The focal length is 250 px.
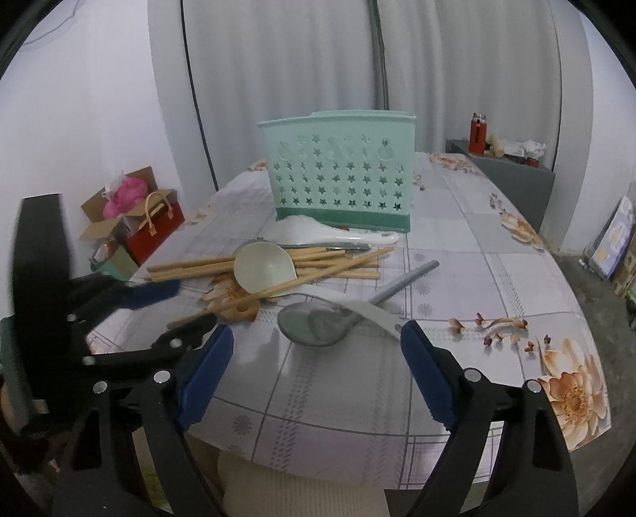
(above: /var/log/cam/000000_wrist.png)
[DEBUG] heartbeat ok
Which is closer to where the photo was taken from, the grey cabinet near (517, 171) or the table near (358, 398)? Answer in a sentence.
It looks like the table is nearer.

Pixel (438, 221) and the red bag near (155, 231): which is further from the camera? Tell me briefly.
The red bag near (155, 231), by depth.

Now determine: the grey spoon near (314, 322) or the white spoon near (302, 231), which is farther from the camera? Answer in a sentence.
That would be the white spoon.

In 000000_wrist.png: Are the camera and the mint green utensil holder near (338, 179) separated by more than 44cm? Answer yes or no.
no

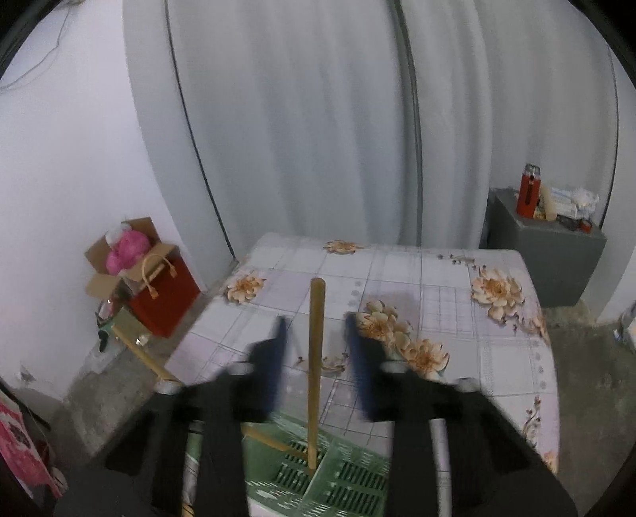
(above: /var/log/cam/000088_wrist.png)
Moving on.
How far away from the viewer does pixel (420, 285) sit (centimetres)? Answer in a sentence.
Its depth is about 40cm.

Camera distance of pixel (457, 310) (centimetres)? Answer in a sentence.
I'd say 34cm.

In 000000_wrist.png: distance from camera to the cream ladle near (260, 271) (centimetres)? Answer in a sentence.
The cream ladle near (260, 271) sits about 23cm away.

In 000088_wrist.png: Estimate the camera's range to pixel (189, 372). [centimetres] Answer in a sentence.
I'd say 32cm.

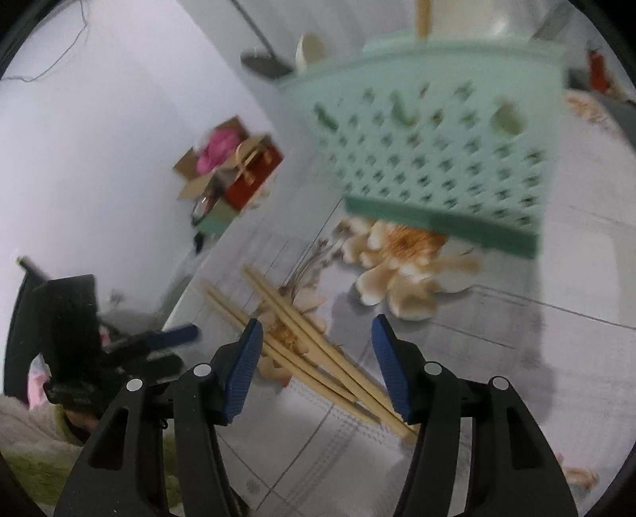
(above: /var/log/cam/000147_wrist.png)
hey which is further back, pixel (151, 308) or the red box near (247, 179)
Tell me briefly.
Probably pixel (151, 308).

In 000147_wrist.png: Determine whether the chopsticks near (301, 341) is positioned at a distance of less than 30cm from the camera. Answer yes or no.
yes

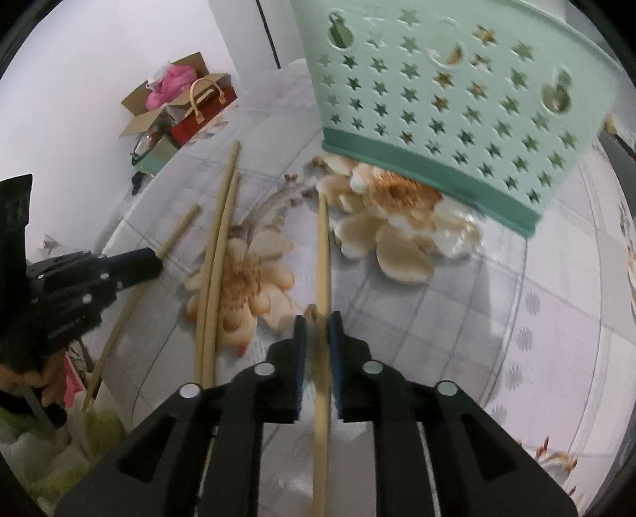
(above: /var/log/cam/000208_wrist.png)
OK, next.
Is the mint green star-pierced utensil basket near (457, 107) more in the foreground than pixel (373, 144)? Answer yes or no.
yes

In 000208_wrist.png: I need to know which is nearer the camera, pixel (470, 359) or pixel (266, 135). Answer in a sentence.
Pixel (470, 359) is closer.

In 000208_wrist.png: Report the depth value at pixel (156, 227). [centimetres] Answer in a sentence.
It's roughly 19cm from the lens.

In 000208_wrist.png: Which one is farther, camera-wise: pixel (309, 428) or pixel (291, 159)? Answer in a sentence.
It would be pixel (291, 159).

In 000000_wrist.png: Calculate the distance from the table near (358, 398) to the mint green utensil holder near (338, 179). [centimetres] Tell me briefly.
roughly 23cm

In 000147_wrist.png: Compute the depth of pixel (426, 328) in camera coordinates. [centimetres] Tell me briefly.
Looks like 14cm.

